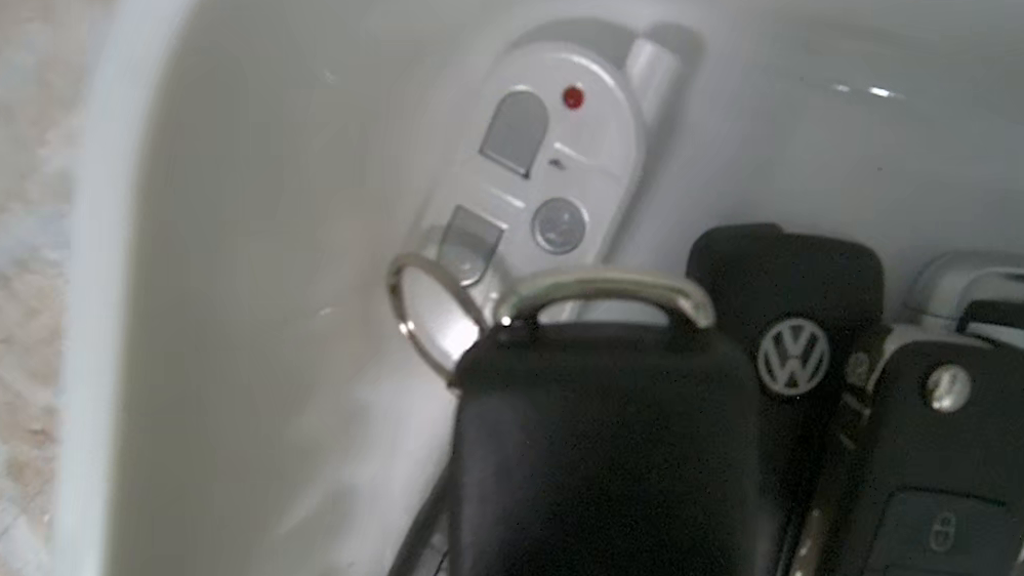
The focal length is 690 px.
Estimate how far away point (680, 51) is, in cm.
12.5
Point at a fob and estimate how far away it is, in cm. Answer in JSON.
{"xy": [950, 413], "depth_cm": 10.2}
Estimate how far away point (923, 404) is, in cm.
10.2
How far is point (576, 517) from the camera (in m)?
0.076
